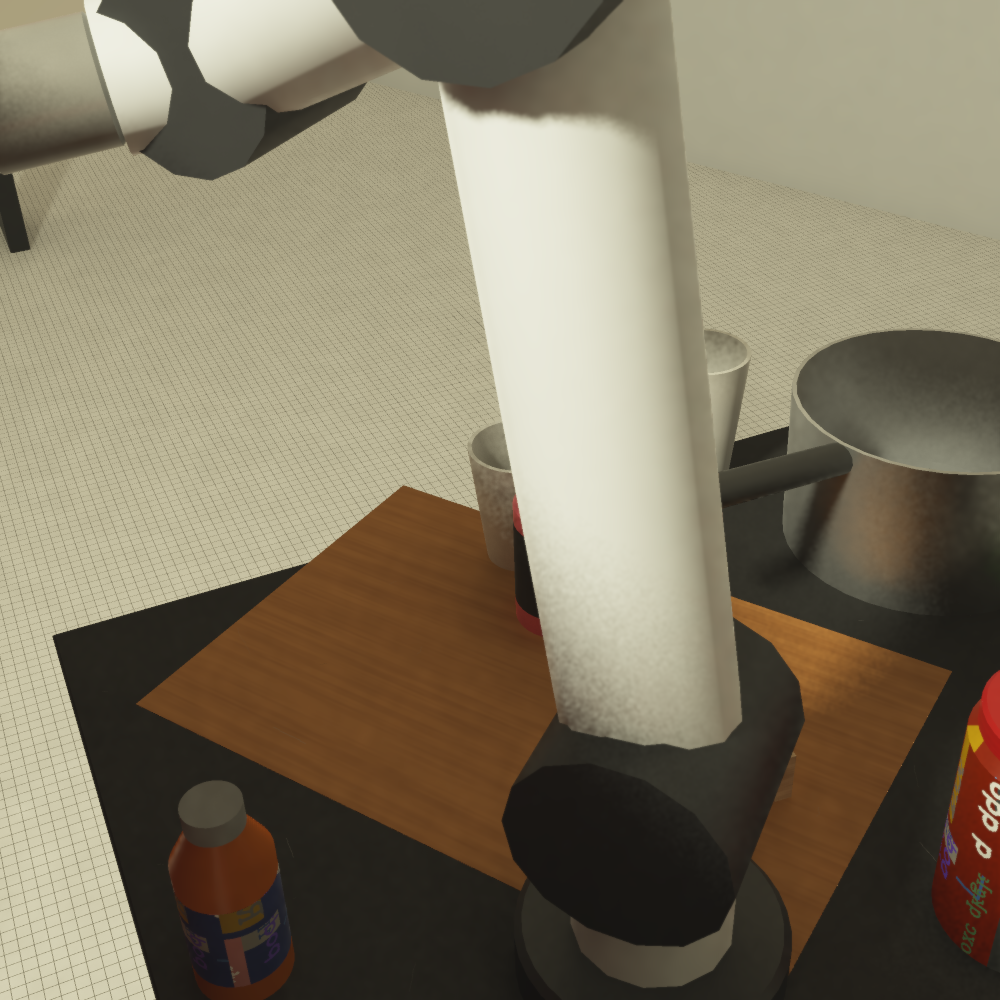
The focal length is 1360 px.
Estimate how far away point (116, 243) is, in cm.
385.8
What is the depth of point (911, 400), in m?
1.039
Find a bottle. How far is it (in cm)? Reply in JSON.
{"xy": [230, 896], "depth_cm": 63.4}
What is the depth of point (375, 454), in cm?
288.1
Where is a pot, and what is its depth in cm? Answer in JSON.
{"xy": [882, 503], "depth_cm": 87.8}
